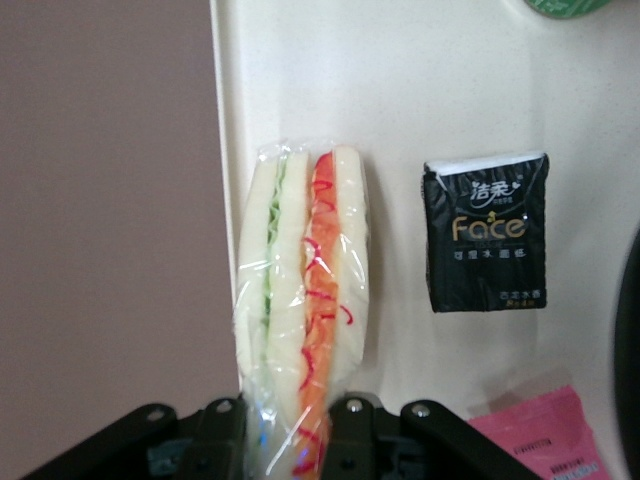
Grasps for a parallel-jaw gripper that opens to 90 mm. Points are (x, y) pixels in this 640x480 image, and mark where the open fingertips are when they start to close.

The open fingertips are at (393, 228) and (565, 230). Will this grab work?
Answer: Yes

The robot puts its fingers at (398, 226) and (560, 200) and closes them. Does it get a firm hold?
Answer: Yes

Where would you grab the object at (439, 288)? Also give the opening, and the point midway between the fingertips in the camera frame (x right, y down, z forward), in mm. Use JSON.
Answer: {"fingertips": [[402, 234], [556, 224]], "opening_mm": 74, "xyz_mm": [77, -5, 193]}

